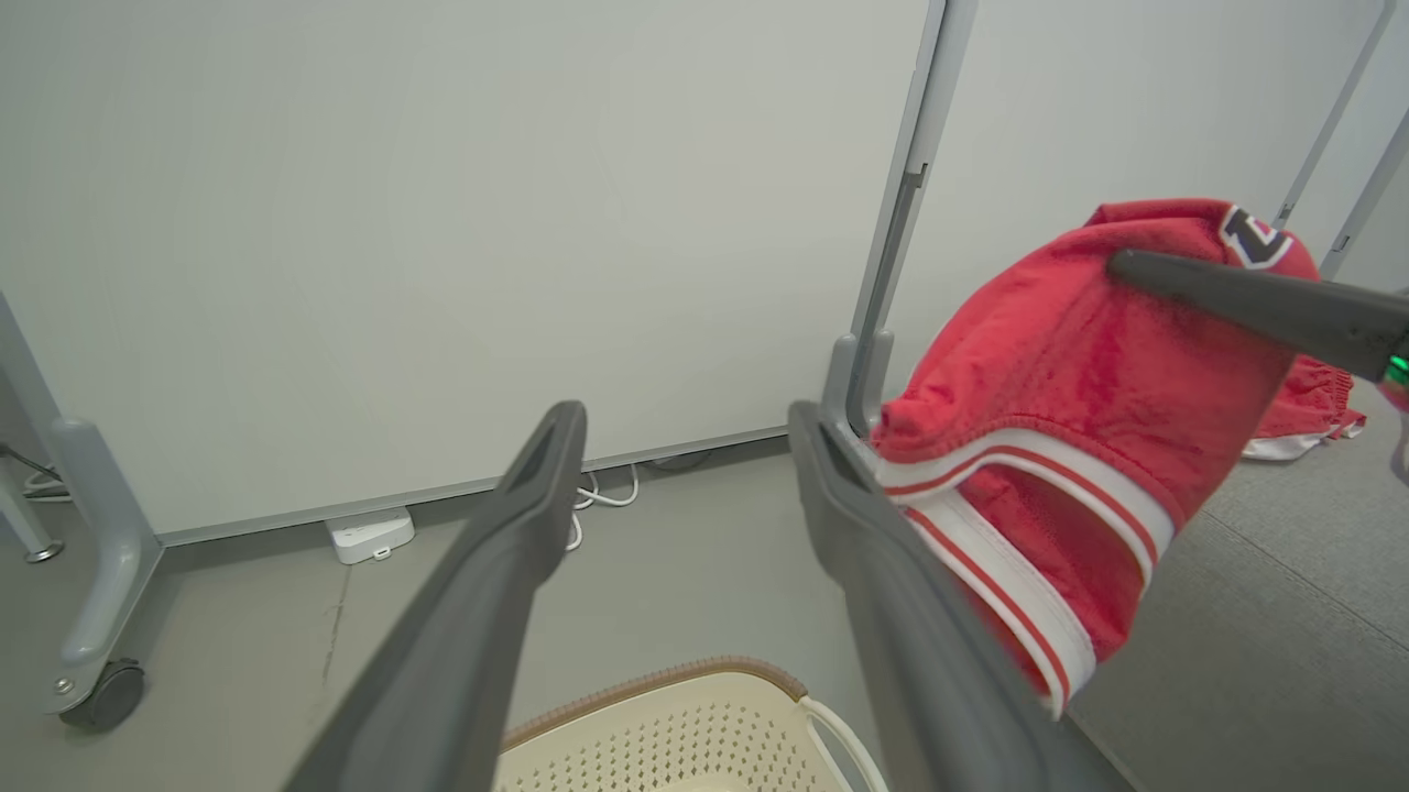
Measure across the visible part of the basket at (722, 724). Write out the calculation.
Actual size: about 23.4 cm
Edges: (525, 724), (845, 724)
Apparent size = 845 - 525 = 320 px
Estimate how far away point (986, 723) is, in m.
0.05
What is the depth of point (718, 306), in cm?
73.6
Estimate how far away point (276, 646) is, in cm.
57.2
